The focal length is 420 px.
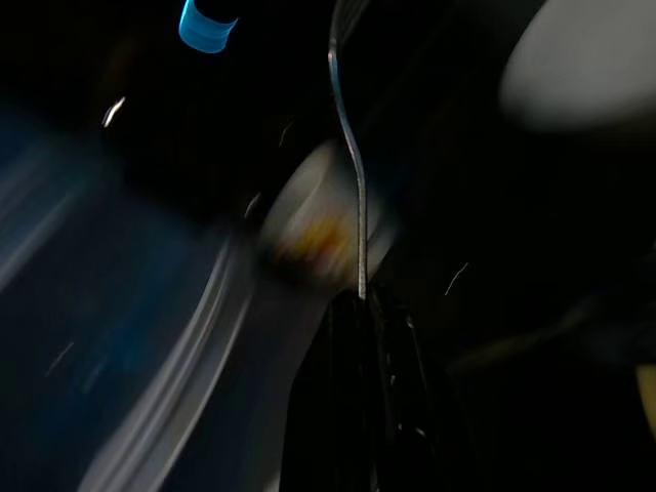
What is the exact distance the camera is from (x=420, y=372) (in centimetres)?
7.3

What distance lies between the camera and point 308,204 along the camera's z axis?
0.337 metres

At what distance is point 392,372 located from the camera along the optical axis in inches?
2.81
